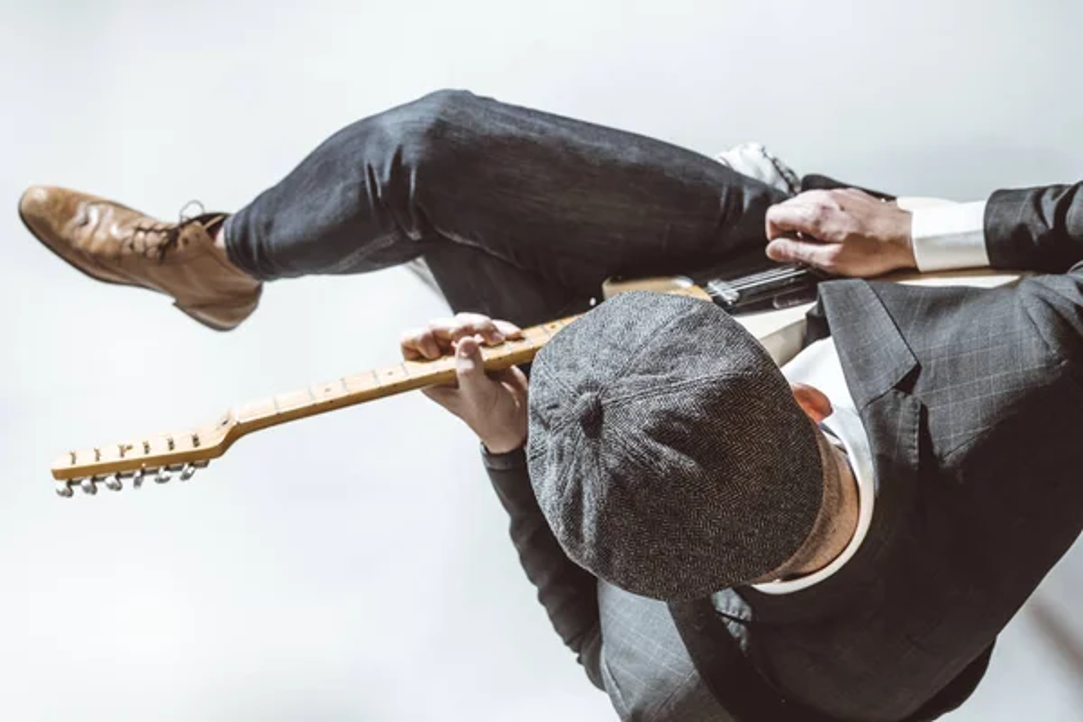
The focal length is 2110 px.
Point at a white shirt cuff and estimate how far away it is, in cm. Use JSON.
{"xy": [950, 237], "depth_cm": 194.7}
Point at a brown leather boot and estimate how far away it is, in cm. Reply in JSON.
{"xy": [143, 253], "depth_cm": 219.5}
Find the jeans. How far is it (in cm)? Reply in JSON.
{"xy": [497, 204], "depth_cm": 205.2}
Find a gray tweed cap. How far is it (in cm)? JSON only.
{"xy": [668, 448], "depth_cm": 160.3}
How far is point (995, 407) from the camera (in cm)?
176.9
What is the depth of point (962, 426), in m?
1.778
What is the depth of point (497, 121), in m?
2.049
